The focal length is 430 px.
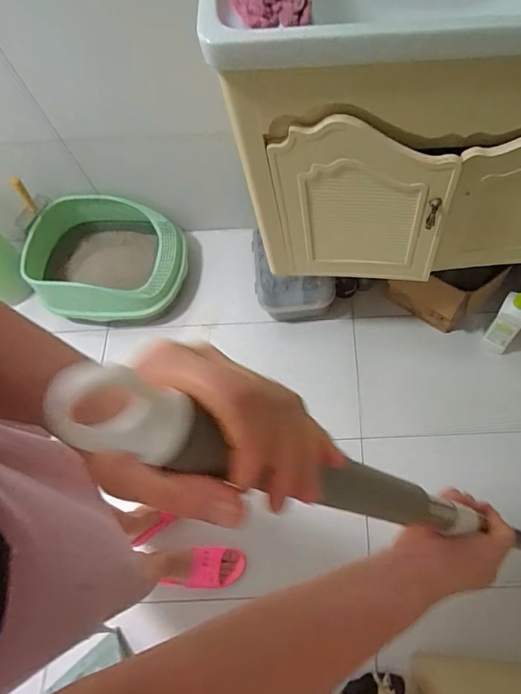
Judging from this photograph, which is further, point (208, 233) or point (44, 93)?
point (208, 233)

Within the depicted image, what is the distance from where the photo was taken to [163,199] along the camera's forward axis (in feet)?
5.12

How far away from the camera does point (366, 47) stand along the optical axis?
1.951 feet

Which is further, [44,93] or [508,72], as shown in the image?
[44,93]

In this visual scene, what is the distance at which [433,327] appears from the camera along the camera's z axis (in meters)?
1.30

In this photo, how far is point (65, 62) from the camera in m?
1.22

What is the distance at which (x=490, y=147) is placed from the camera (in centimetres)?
70.5

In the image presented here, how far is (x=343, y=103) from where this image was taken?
2.227 feet

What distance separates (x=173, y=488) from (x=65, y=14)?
1.29 m

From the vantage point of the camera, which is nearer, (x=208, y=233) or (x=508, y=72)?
(x=508, y=72)

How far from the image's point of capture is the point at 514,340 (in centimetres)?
117.8

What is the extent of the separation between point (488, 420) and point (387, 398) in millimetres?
320

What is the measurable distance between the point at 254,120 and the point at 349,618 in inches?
28.20

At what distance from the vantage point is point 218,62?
2.136 feet

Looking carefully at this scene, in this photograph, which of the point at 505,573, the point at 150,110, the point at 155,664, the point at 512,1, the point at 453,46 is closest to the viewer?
the point at 155,664

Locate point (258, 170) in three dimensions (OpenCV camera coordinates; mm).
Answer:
(13, -320, 830)

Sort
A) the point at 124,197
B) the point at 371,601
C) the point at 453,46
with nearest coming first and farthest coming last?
the point at 371,601, the point at 453,46, the point at 124,197

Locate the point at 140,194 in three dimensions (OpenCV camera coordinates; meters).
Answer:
(-0.351, -0.473, 1.501)

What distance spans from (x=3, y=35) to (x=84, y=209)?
0.51 meters

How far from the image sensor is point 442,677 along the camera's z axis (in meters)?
0.84

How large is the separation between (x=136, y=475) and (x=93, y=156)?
1.45 m

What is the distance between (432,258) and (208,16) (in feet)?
1.95

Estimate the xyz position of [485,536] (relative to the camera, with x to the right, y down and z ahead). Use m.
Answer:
(0.195, 0.163, 0.322)
